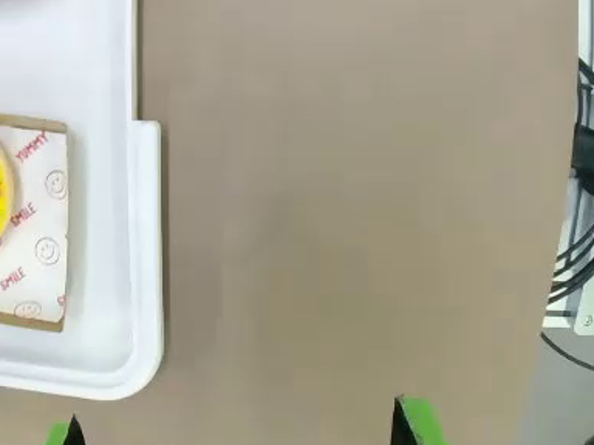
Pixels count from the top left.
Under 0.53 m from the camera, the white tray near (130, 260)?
Yes
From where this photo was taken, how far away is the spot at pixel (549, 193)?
0.338 m
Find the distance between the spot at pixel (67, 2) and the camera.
0.297 m
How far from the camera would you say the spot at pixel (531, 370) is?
0.367 m
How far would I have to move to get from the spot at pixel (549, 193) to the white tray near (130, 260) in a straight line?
0.265 m
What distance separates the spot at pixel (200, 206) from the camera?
0.335 m
